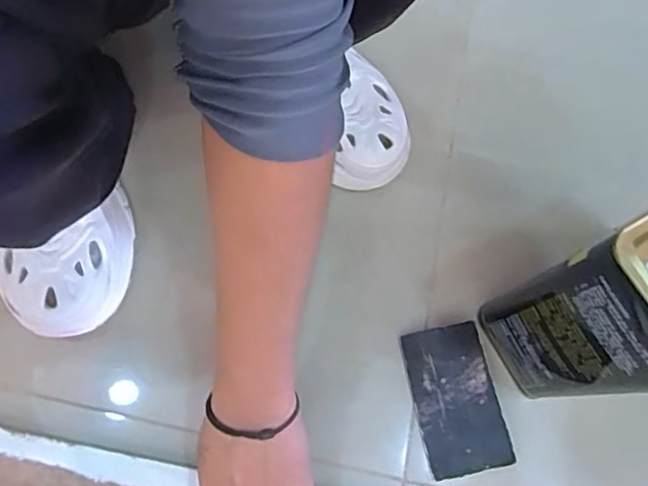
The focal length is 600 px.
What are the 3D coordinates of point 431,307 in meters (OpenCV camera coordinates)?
(0.094, 0.054, 0.534)

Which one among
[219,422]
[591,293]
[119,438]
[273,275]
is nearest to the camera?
[273,275]

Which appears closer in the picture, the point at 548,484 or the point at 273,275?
the point at 273,275

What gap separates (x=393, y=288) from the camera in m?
0.539

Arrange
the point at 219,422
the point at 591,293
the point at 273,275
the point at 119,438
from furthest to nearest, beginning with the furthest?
the point at 119,438, the point at 219,422, the point at 591,293, the point at 273,275

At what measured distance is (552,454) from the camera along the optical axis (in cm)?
50.6

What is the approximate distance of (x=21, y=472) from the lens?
1.584 feet

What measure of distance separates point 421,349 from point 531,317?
0.389ft

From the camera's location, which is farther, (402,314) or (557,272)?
(402,314)

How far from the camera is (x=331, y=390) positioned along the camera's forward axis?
522 mm

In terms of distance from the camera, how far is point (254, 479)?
0.403 meters

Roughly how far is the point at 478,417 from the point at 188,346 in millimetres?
246

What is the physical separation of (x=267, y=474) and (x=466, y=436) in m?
0.178

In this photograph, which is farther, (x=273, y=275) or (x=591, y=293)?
(x=591, y=293)

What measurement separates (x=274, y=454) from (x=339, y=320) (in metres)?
0.161

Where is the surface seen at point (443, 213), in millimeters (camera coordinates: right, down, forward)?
(110, -29, 548)

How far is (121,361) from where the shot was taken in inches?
20.39

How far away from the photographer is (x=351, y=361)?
1.734ft

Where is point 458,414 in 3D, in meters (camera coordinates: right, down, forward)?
(0.109, 0.136, 0.502)

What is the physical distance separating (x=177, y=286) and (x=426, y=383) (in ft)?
0.749

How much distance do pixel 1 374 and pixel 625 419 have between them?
0.519 metres

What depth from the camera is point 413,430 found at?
19.95 inches

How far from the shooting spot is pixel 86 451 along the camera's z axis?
0.488 meters
